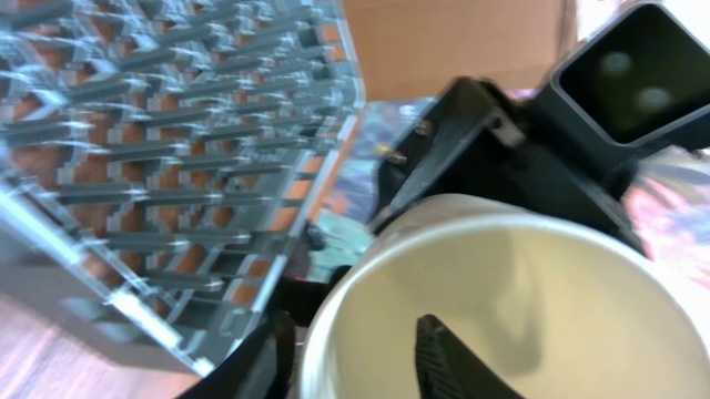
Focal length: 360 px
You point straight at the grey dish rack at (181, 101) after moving 183 millimeters to the left and 0 millimeters up.
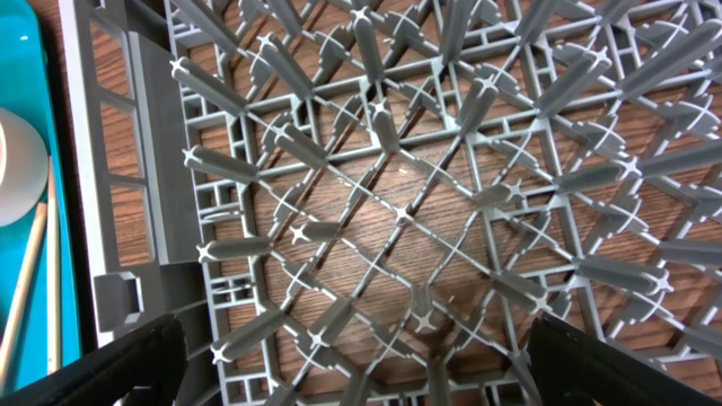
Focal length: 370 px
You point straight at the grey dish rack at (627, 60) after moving 177 millimeters to the right and 57 millimeters up.
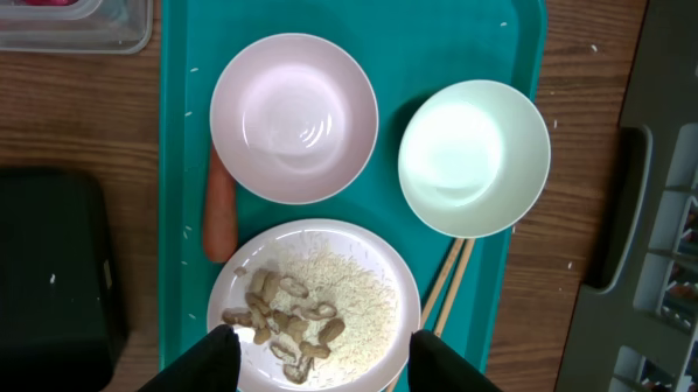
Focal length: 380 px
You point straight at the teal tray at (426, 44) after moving 84 millimeters to the right and 58 millimeters up.
